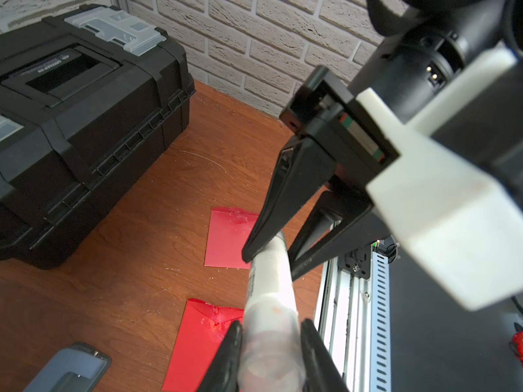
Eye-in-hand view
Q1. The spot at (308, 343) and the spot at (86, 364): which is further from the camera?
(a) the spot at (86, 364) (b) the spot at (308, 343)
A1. (a) the spot at (86, 364)

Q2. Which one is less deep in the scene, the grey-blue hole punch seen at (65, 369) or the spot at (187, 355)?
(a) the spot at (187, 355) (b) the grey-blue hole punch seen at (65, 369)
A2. (b) the grey-blue hole punch seen at (65, 369)

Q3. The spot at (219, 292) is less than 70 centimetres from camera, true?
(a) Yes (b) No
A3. (a) Yes

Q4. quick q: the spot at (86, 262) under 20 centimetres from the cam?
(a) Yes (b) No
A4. (b) No

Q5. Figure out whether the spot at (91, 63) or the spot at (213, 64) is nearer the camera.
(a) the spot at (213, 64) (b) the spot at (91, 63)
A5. (b) the spot at (91, 63)

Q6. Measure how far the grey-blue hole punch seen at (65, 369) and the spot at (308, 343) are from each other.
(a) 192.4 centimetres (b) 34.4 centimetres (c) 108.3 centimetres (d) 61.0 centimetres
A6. (b) 34.4 centimetres

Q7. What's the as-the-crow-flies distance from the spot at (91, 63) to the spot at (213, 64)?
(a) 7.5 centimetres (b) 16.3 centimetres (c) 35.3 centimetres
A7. (c) 35.3 centimetres

